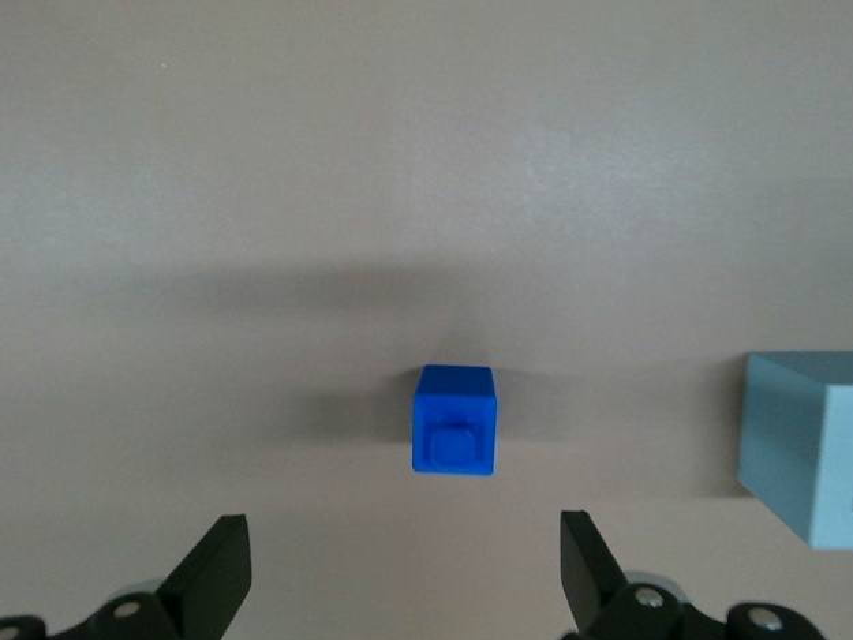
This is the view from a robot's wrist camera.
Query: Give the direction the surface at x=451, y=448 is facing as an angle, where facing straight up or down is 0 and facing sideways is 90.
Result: 2°
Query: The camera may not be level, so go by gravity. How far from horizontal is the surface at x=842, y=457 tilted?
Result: 1°
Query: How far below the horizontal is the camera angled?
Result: 80°
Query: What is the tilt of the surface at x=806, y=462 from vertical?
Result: 2°
